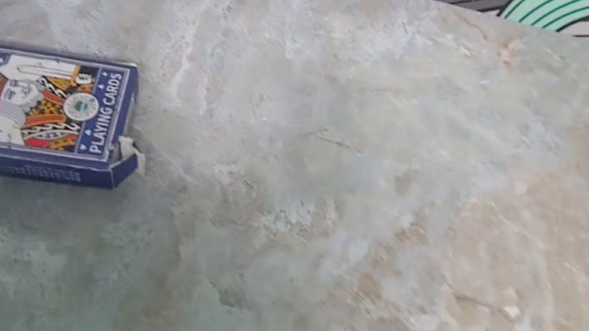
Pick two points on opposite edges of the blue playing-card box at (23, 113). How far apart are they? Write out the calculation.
Physical size ≈ 6.1 cm
Opposite edges: (16, 176), (31, 49)
Size in the image = √((31 - 16)² + (176 - 49)²) = 128 px
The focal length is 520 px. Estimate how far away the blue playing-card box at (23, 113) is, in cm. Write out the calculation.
Distance = focal length · physical size / size in the image = 520 · 6.1 / 128 = 24.8 cm
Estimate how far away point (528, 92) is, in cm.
34.3
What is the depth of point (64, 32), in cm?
29.6
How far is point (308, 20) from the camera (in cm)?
33.9
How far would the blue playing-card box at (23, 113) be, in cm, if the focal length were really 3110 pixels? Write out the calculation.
Distance = focal length · physical size / size in the image = 3110 · 6.1 / 128 = 148.2 cm
